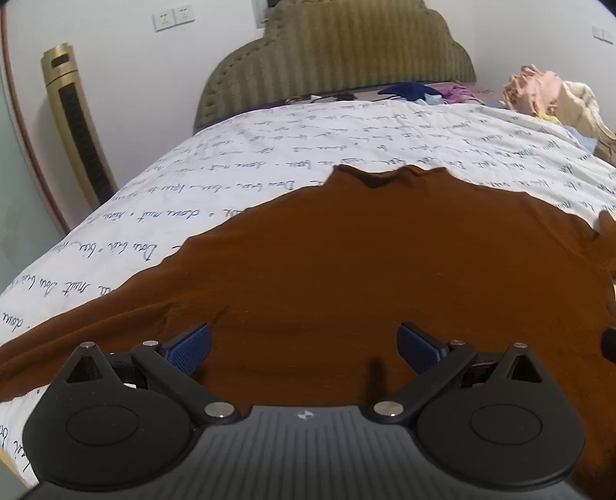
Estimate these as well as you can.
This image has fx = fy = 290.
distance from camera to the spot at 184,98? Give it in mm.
around 1009 millimeters
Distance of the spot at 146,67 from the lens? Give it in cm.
around 85.6 centimeters
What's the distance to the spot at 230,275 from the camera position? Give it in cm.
around 24.5 centimeters
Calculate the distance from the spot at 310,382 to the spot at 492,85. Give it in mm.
around 2578 millimeters
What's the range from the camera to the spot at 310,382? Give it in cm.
around 16.4 centimeters
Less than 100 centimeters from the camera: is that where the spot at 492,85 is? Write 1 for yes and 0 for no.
0
